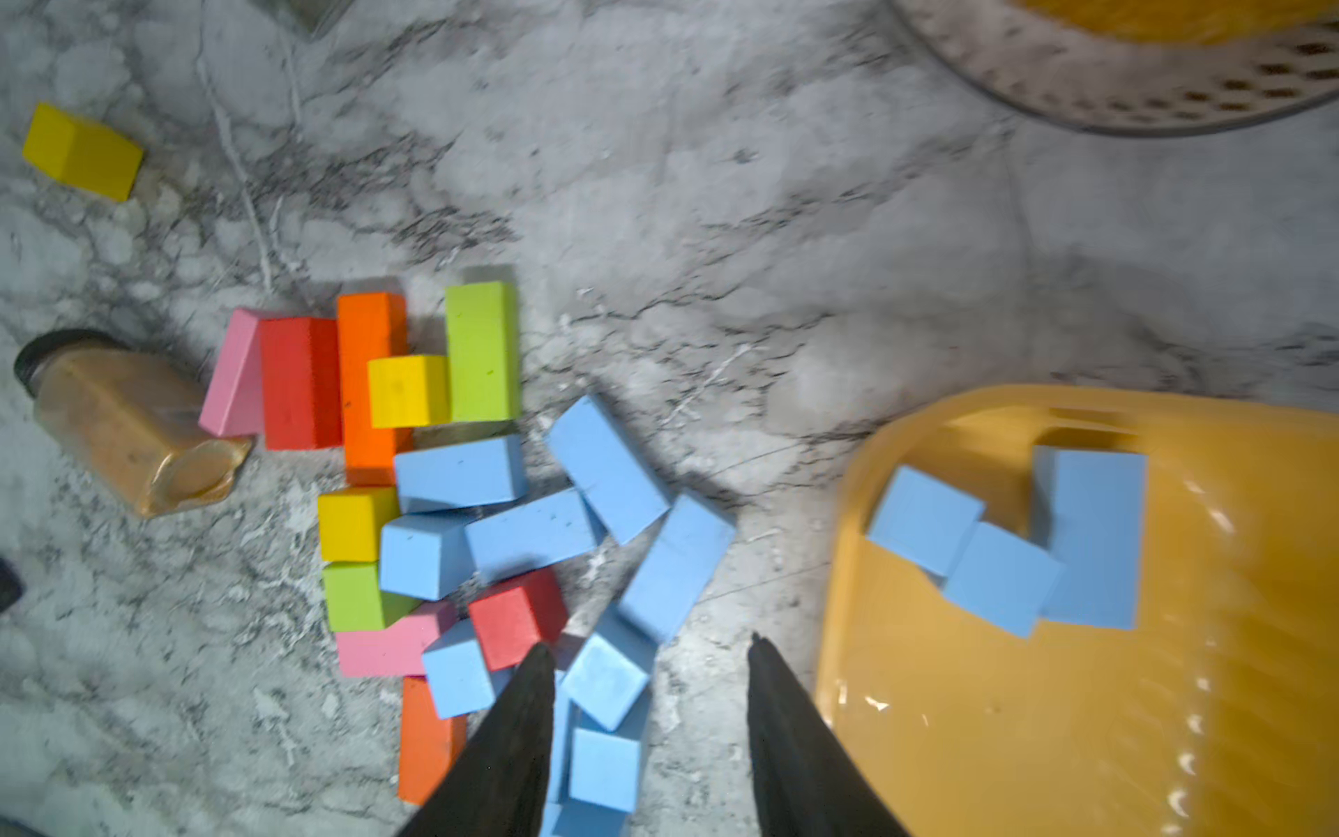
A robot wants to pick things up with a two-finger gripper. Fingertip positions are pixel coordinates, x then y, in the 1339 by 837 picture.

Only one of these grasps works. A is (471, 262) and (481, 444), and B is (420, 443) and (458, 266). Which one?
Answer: B

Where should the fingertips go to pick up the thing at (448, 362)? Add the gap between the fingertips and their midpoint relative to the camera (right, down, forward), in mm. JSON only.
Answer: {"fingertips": [[449, 448], [464, 263]], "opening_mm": 85, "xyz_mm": [-97, -23, 232]}

